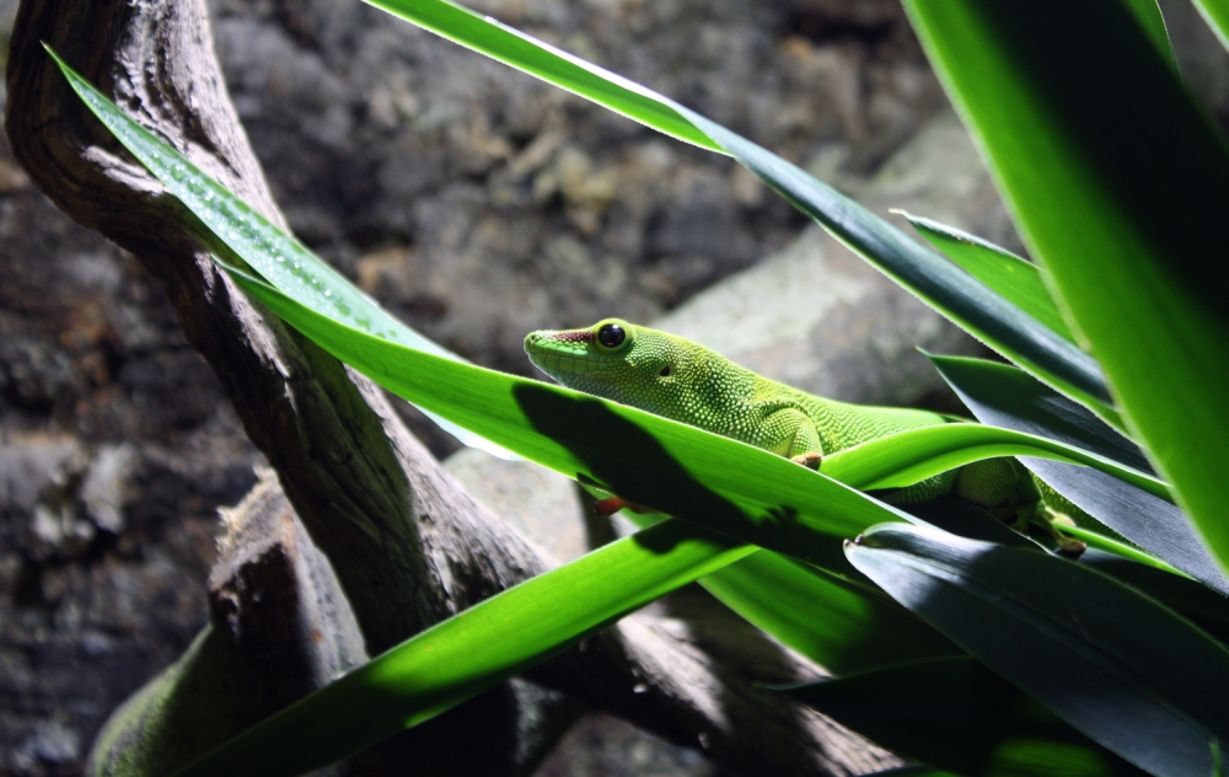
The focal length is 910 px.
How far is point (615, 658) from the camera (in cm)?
19.7
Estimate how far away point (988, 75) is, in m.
0.083
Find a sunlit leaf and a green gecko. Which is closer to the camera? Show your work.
Sunlit leaf: at (261, 239), depth ~ 15.1 cm
Green gecko: at (771, 412), depth ~ 20.1 cm
Compare the depths: 15.1 < 20.1
Closer to the camera: sunlit leaf
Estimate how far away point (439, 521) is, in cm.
18.1
